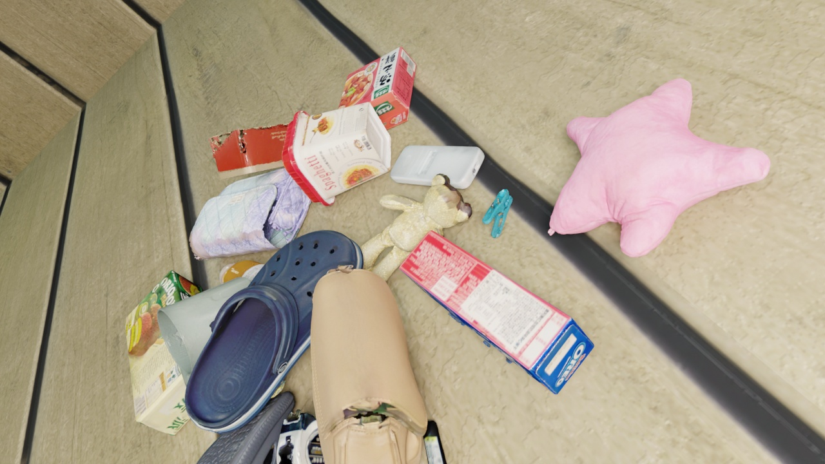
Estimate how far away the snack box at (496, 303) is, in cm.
55.4
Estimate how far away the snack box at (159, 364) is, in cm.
85.2
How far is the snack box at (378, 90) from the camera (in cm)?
91.2
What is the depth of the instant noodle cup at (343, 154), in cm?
83.2
